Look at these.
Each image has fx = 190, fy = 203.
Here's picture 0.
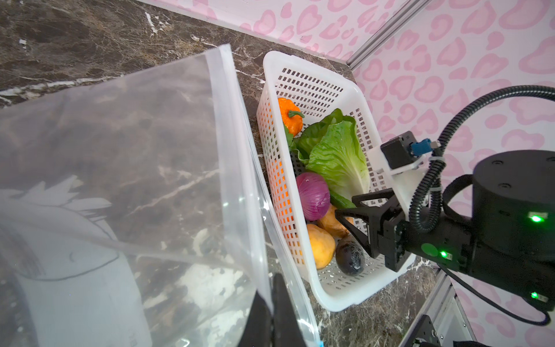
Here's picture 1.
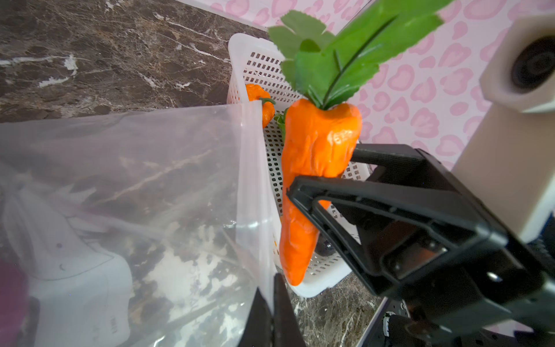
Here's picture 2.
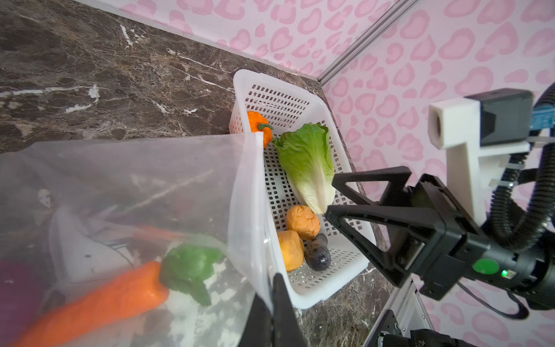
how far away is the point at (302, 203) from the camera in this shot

In camera coordinates, the point at (302, 203) has a depth of 424 mm.

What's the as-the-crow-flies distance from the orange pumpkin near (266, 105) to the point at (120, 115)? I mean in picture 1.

The point at (120, 115) lies at a distance from the orange pumpkin near (266, 105) of about 214 mm.

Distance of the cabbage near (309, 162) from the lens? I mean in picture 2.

As far as I can tell, the cabbage near (309, 162) is 379 mm from the camera.

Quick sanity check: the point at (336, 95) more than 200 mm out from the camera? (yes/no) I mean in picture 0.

Yes.

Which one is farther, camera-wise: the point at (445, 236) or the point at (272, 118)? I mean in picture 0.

Of the point at (445, 236) and the point at (272, 118), the one sitting further away is the point at (272, 118).

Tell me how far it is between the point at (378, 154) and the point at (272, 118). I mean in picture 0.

The real-world distance between the point at (378, 154) and the point at (272, 118) is approximately 150 mm.

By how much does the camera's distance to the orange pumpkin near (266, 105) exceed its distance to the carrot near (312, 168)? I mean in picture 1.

The additional distance from the camera to the orange pumpkin near (266, 105), beyond the carrot near (312, 168), is 243 mm.

